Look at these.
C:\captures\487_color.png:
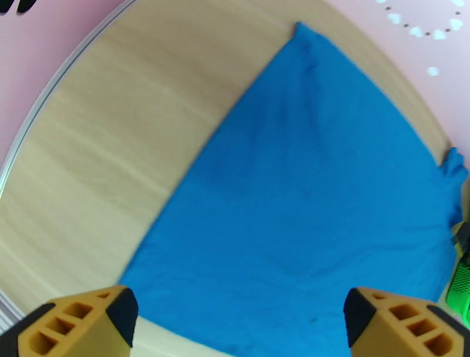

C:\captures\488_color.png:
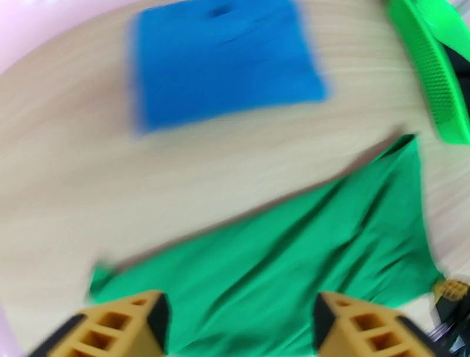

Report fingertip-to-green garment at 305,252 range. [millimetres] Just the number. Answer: 209
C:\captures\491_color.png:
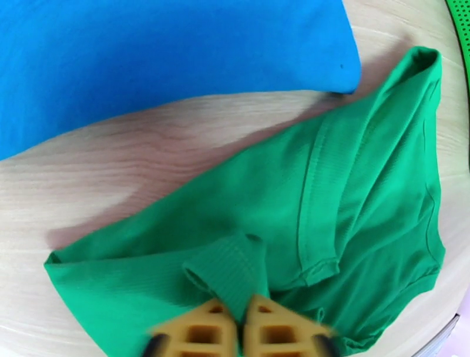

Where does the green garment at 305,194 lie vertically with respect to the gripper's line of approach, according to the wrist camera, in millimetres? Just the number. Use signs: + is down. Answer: -23
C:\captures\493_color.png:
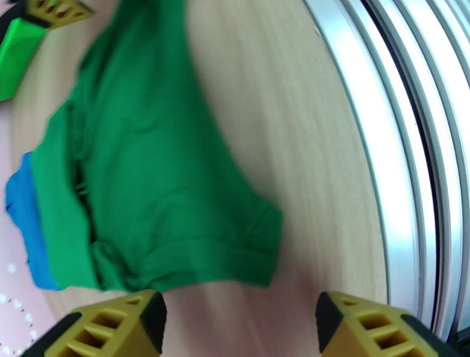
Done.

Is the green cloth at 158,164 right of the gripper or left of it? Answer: left
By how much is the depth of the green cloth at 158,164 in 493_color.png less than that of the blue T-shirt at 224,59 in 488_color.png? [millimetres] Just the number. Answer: 102
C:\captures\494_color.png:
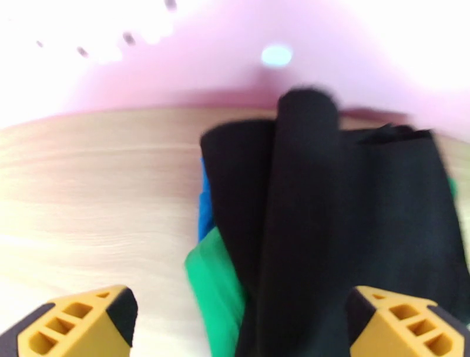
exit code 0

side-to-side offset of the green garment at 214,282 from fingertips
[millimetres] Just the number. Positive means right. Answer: -15
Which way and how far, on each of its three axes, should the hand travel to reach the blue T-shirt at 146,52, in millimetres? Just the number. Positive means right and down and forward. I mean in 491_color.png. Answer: [-42, -93, 47]
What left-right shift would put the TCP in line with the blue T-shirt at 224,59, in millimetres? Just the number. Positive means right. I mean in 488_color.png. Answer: -18
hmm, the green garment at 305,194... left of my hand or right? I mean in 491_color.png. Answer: right
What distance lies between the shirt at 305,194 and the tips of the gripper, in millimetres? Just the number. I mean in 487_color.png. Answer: 221
